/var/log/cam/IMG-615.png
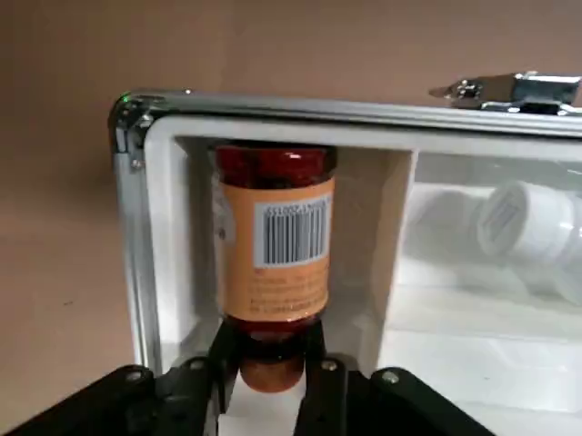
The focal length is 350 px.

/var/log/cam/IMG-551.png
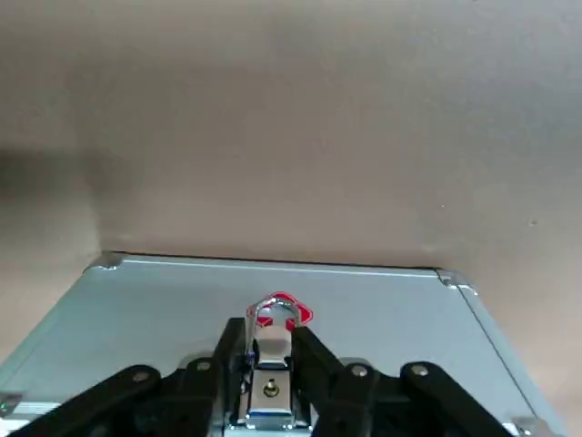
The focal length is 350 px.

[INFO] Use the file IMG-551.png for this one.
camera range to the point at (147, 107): 19.3 cm
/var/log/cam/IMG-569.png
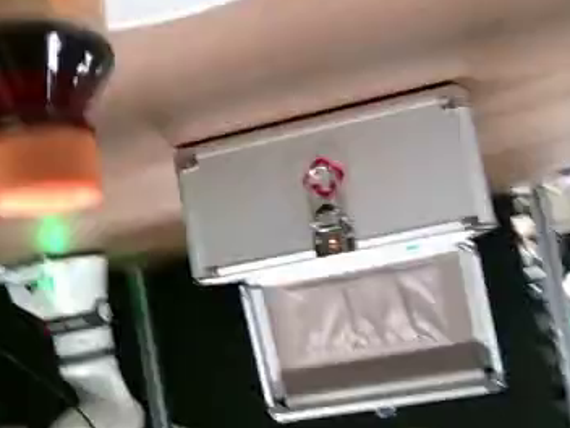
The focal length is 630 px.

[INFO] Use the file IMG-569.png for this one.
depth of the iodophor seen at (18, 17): 14.6 cm
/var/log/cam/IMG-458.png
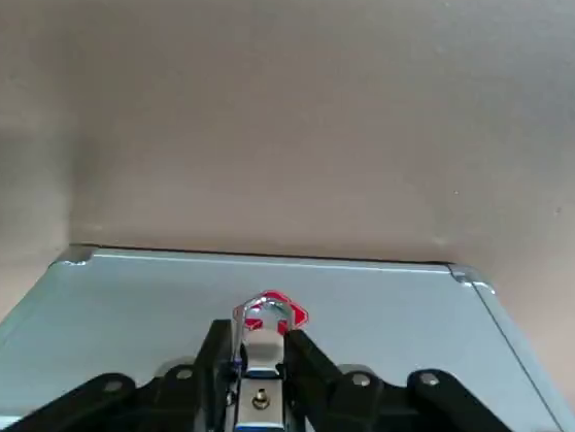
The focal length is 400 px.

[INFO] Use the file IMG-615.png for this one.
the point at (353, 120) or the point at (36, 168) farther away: the point at (36, 168)
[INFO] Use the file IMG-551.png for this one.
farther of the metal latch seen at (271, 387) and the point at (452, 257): the point at (452, 257)
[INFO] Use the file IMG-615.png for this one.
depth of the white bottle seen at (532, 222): 11.3 cm
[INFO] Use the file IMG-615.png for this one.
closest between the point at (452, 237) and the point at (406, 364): the point at (452, 237)
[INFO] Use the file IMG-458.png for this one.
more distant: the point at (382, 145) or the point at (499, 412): the point at (382, 145)
